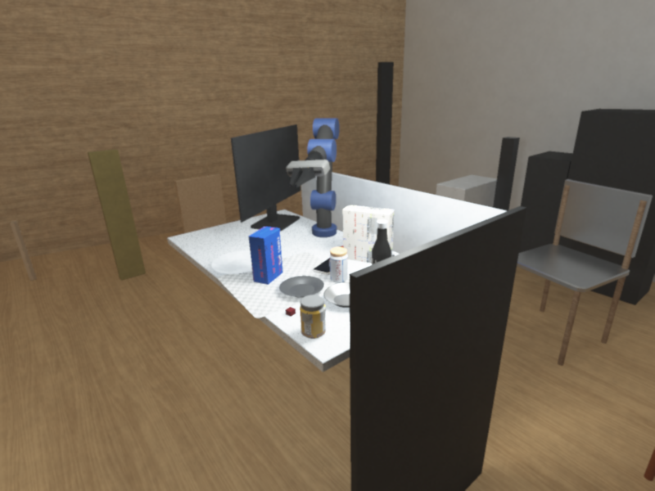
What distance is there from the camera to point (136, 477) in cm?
150.9

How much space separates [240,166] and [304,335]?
32.70 inches

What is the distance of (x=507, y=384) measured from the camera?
191.7 cm

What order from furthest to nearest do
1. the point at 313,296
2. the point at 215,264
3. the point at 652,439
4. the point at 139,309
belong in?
the point at 139,309, the point at 652,439, the point at 215,264, the point at 313,296

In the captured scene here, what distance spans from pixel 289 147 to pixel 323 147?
19.58 inches

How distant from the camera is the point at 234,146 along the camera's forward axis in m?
1.518

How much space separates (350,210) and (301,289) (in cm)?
34.0

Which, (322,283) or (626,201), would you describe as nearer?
(322,283)

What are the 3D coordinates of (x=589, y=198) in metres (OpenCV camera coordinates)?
(1.413, -0.254, 2.117)

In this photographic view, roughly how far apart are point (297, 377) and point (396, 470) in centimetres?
102.1

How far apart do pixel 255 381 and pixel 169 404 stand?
1.343ft

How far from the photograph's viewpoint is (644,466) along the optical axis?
58.66 inches

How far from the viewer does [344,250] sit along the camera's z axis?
1274mm

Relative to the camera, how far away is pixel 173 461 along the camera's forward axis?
1568 millimetres

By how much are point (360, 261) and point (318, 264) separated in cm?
15.7

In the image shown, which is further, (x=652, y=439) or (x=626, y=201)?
(x=626, y=201)

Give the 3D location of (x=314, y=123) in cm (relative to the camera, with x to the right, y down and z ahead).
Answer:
(-5.2, -50.1, 161.6)

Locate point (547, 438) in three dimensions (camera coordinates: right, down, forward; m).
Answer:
(0.909, 0.798, 1.621)

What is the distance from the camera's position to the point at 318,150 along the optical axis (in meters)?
1.451

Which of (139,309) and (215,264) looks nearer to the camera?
(215,264)

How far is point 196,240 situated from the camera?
5.614 ft

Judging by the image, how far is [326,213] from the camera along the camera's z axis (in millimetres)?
1675

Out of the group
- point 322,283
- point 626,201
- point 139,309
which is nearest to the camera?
point 322,283
